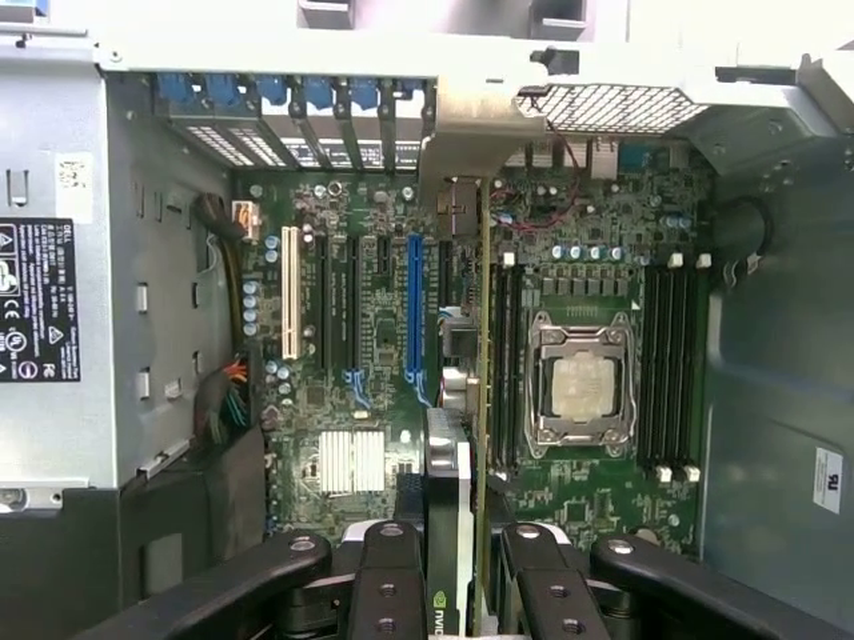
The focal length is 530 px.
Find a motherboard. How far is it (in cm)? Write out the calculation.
Location: (354, 460)
Opposite edges: (244, 333), (703, 349)
Size in the image = sqrt((703 - 244)^2 + (349 - 333)^2) = 459 px
True size ≈ 31.6 cm
Distance = focal length * true size / size in the image = 530 * 31.6 / 459 = 36.5 cm
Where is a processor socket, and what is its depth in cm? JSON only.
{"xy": [583, 387], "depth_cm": 36.0}
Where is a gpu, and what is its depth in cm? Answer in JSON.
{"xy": [453, 498], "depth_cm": 12.2}
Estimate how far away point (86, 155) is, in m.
0.20
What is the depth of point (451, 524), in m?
0.12
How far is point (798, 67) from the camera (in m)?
0.22
